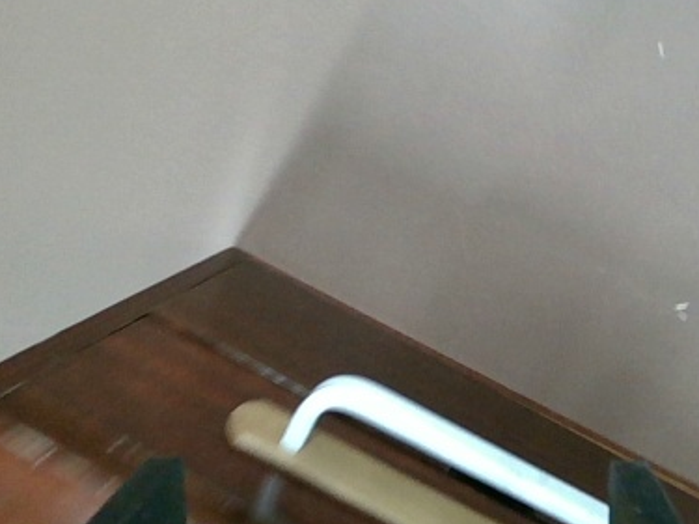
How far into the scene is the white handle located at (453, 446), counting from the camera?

Its depth is about 0.249 m.

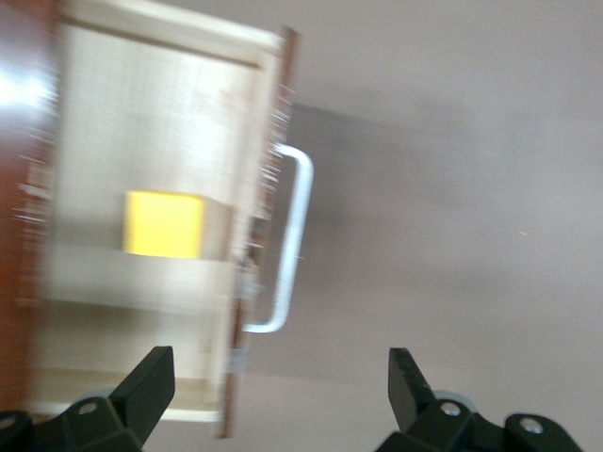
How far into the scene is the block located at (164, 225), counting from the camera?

Its depth is about 0.285 m.

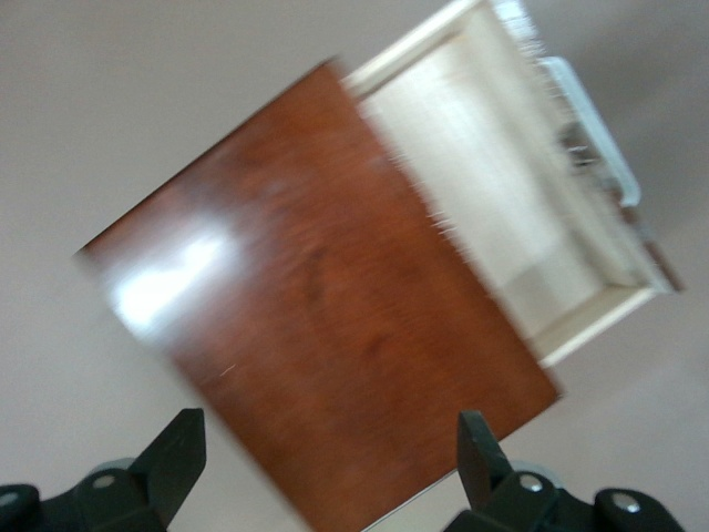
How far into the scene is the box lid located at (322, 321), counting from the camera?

Its depth is about 0.355 m.

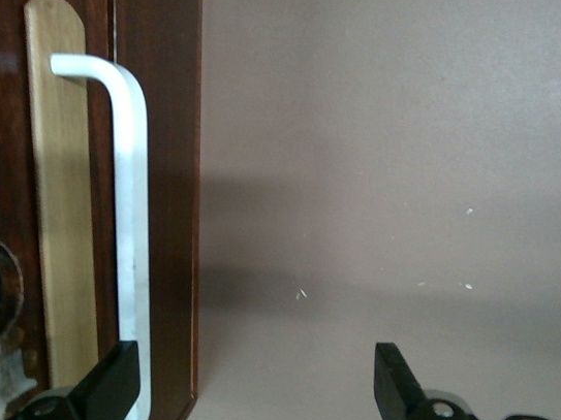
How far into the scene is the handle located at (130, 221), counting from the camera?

Its depth is about 0.153 m.

